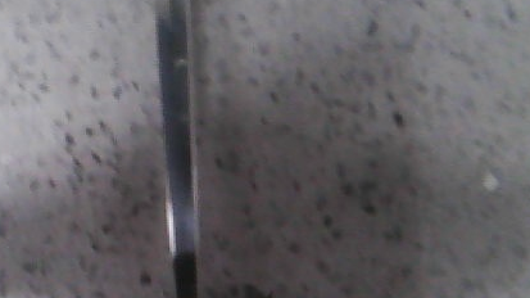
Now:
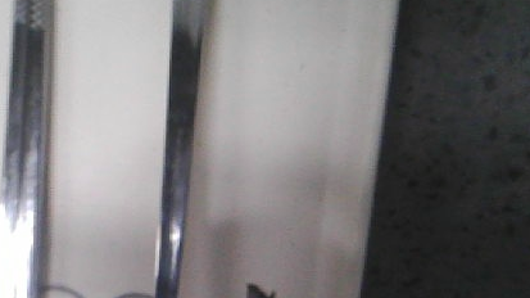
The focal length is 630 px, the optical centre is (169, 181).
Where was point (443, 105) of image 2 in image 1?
out of view
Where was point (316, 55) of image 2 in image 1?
out of view
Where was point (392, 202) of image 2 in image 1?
out of view
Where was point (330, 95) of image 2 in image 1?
out of view
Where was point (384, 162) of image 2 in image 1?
out of view
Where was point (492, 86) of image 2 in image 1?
out of view
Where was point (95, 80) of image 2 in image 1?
out of view
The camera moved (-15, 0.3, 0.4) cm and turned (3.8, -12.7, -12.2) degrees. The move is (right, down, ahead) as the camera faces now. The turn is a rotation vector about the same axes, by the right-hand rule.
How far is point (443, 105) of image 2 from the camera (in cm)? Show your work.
Match in image 1: out of view, so can't triangulate
Estimated depth ≈ 14.5 cm
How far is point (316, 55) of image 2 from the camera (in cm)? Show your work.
Match in image 1: out of view, so can't triangulate
Estimated depth ≈ 14.6 cm
